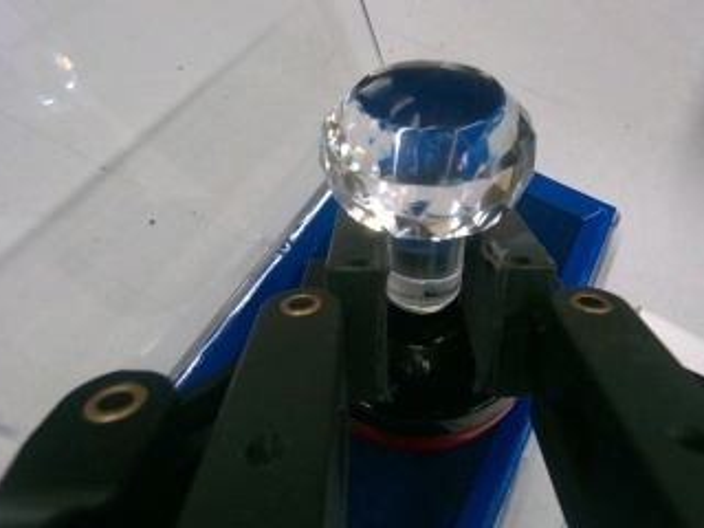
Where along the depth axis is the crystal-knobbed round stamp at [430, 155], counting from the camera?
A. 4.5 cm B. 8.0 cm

B. 8.0 cm

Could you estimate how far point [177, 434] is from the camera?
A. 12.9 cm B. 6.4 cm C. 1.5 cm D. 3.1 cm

B. 6.4 cm

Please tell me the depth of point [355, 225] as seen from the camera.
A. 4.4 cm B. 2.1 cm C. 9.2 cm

C. 9.2 cm

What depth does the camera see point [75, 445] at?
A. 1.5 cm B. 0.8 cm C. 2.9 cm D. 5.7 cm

D. 5.7 cm

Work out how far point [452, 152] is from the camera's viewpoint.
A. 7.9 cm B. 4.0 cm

A. 7.9 cm

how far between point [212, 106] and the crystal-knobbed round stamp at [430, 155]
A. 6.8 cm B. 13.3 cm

B. 13.3 cm

